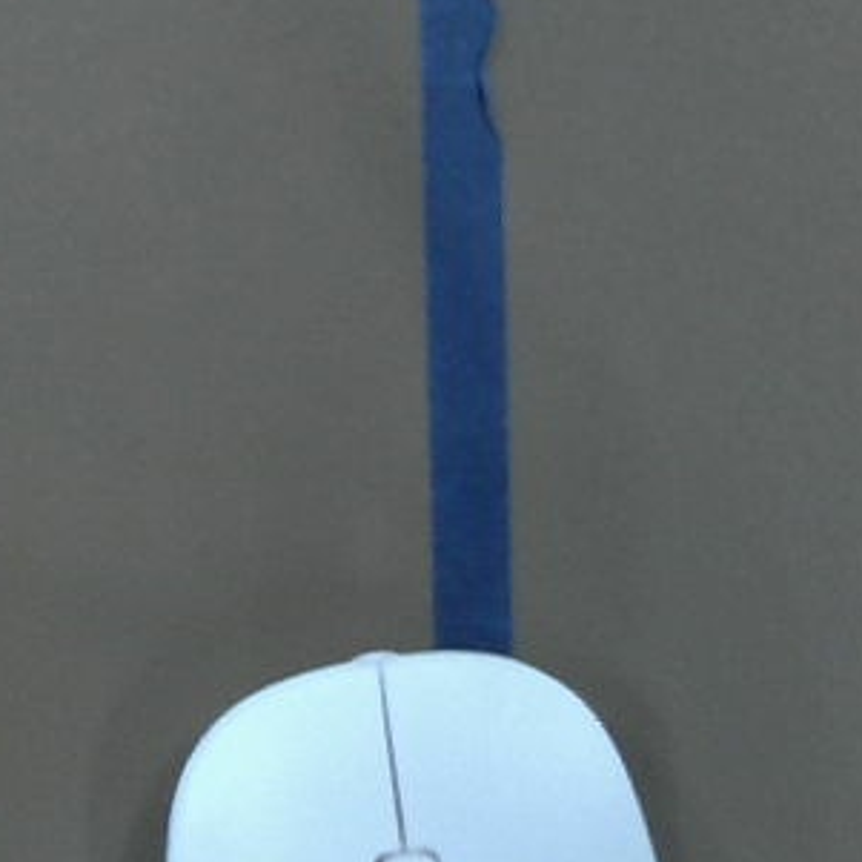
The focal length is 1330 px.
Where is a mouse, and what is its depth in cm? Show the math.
Pixel: (410, 843)
Opposite edges: (167, 839), (648, 839)
Apparent size = 648 - 167 = 481 px
Physical size ~ 5.2 cm
Depth = focal length * physical size / apparent size = 1330 * 5.2 / 481 = 14.4 cm
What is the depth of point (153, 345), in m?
0.166
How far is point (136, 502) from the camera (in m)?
0.167
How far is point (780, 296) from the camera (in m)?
0.166
